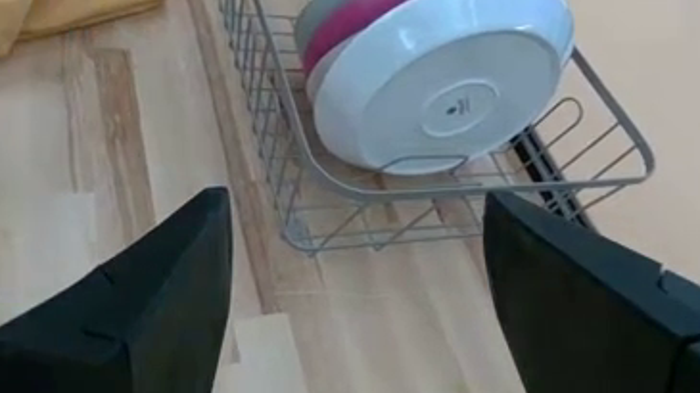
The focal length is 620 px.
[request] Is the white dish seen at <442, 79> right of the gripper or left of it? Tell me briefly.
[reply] For the white dish seen at <442, 79>, it's right.
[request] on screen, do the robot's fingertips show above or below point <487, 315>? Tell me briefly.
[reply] The robot's fingertips appear above point <487, 315> in the photo.
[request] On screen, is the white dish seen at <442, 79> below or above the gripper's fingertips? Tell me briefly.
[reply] In the picture, the white dish seen at <442, 79> is above the gripper's fingertips.
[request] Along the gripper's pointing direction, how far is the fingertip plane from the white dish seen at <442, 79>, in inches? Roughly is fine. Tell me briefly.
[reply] 14 in more.
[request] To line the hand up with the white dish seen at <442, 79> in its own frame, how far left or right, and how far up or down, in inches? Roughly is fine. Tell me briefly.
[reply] It's 3 in right and 4 in down.
